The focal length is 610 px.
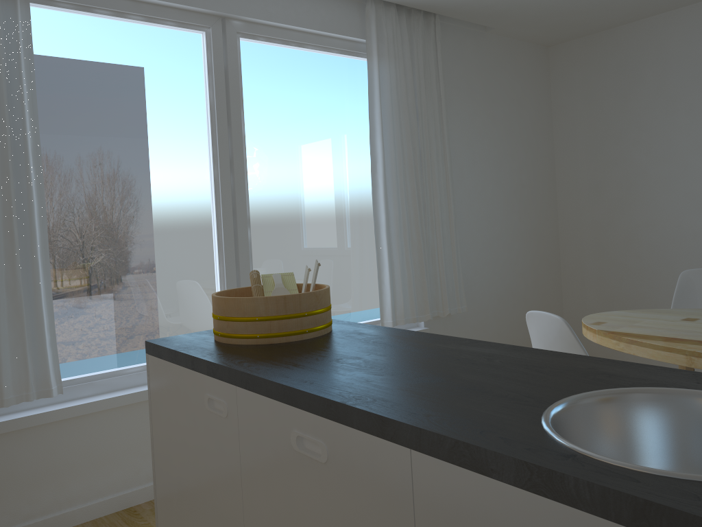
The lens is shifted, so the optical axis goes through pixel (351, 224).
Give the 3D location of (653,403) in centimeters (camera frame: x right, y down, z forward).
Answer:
(55, 32, 109)

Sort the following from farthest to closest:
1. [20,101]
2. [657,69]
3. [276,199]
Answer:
[657,69], [276,199], [20,101]

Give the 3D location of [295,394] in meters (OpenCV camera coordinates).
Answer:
(-0.12, 0.35, 1.26)

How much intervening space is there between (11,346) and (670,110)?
4448mm

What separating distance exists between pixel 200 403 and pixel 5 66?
1854 millimetres

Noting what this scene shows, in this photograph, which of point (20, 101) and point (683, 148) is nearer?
point (20, 101)

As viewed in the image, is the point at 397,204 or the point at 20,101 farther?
the point at 397,204

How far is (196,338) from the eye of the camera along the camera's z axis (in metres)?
1.91

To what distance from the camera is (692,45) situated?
433 cm

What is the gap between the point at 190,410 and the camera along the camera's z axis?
1681 millimetres

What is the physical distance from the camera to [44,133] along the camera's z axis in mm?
2795

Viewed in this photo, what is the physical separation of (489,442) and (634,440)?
37 cm

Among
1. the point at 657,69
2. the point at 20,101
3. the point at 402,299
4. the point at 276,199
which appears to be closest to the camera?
the point at 20,101

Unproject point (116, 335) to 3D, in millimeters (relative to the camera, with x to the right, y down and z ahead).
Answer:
(-1148, 541, 2967)

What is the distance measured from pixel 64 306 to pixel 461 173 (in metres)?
2.80

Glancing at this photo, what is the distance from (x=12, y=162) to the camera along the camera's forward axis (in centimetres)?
260

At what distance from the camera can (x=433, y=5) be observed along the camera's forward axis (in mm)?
4036

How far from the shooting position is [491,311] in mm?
4628

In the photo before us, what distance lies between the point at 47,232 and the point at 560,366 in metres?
2.27

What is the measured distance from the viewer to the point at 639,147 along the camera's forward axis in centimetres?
466

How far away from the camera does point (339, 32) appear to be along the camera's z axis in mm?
3785

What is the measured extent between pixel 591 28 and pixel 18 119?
13.4 ft

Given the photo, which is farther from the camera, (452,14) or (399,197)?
(452,14)
